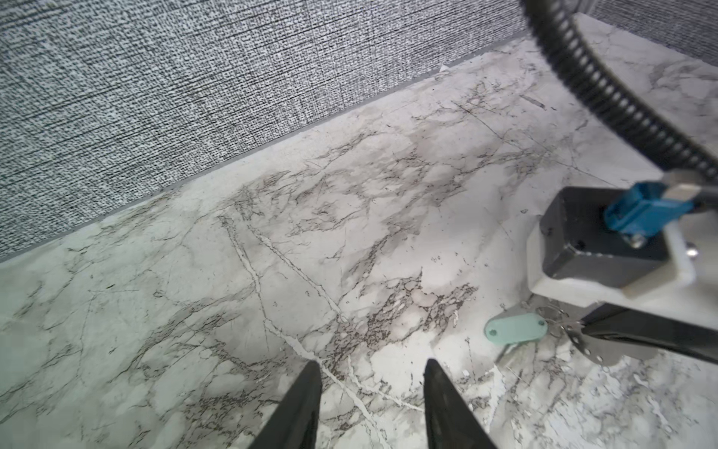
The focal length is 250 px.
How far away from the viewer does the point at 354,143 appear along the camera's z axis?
14.63 inches

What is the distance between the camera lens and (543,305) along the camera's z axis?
0.24 meters

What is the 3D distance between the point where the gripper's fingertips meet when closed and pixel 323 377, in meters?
0.15

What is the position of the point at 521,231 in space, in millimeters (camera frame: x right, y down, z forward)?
(171, 1, 282)

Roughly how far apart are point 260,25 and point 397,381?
16.29 inches

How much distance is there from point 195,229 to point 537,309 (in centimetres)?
39.4

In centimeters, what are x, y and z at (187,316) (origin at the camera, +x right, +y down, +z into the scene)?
(-19.0, 8.4, 26.1)

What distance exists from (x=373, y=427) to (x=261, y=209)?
0.841ft

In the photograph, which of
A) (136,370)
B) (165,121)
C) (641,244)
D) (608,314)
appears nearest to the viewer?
(641,244)

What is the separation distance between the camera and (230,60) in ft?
1.07

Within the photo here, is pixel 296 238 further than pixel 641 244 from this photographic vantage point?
Yes

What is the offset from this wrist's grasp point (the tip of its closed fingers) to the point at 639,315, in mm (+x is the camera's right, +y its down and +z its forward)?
(153, -6, 47)

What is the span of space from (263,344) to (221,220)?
0.16 meters

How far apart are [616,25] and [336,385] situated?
2.715 ft

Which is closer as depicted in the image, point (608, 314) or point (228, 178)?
point (608, 314)

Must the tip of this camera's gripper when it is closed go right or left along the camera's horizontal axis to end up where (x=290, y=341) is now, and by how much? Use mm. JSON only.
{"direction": "left", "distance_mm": 76}

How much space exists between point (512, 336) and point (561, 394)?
0.05 m

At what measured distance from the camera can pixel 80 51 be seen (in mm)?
260

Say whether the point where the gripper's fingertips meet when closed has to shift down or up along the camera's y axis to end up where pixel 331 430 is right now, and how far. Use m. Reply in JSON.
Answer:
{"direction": "down", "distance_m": 0.102}

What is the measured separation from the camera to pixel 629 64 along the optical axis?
16.57 inches

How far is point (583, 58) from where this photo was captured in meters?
0.07

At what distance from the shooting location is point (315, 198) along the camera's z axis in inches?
12.84

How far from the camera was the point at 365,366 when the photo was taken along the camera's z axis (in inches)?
8.93

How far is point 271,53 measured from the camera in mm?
344

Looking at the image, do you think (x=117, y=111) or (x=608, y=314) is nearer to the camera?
(x=608, y=314)

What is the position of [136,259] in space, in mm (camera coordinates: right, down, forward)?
(-280, 32, 300)

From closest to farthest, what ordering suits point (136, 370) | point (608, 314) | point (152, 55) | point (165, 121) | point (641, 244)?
1. point (641, 244)
2. point (608, 314)
3. point (136, 370)
4. point (152, 55)
5. point (165, 121)
